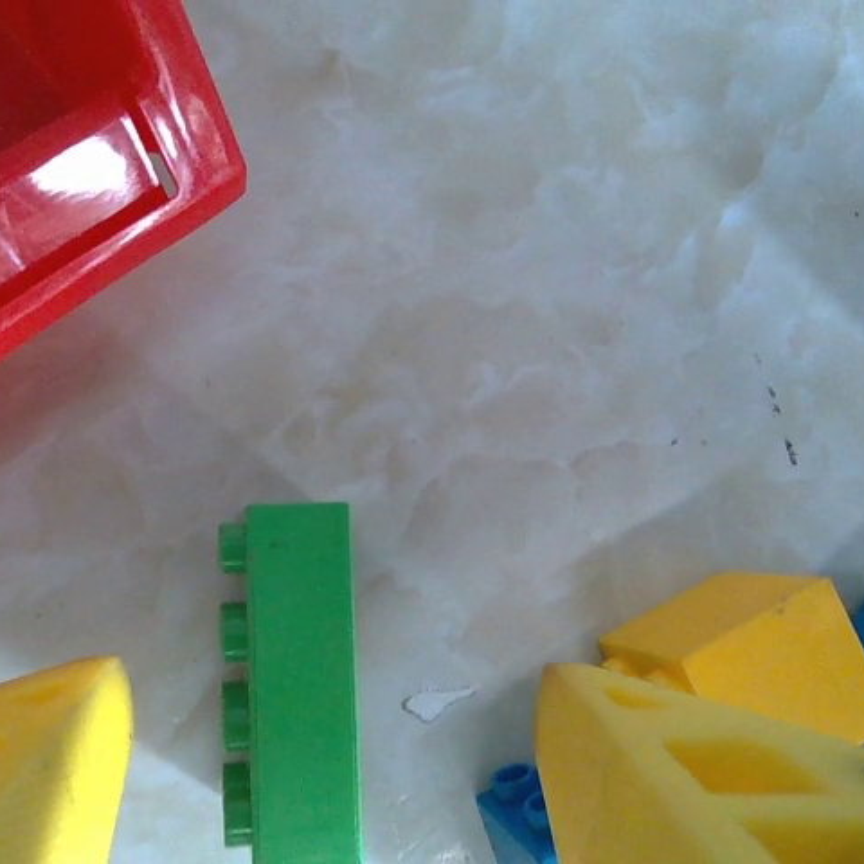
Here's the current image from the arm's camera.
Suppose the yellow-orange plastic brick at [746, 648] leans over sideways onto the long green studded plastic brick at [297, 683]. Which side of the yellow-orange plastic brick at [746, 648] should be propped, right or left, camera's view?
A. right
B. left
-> B
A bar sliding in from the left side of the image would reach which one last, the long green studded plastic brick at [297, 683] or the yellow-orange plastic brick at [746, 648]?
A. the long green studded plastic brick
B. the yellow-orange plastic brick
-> B
